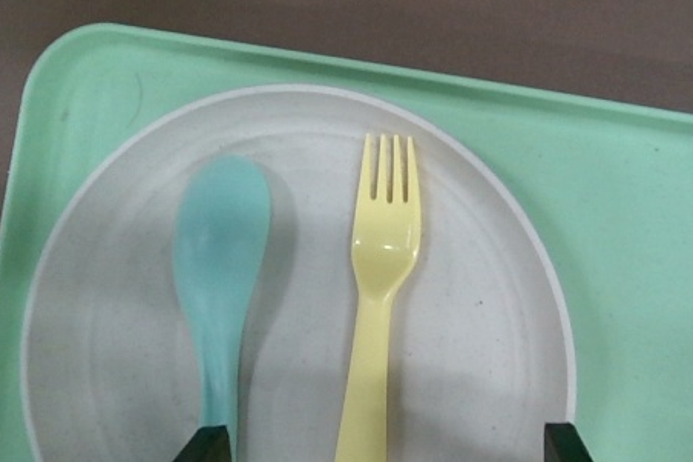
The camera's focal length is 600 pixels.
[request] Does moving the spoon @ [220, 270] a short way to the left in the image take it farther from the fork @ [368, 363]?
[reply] yes
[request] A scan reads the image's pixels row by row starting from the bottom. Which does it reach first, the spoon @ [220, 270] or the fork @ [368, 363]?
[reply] the fork
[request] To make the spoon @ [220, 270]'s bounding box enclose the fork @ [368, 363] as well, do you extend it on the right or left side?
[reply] right
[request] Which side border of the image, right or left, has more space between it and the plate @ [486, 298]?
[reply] left
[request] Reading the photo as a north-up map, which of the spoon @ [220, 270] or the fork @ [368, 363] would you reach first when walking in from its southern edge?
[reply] the fork
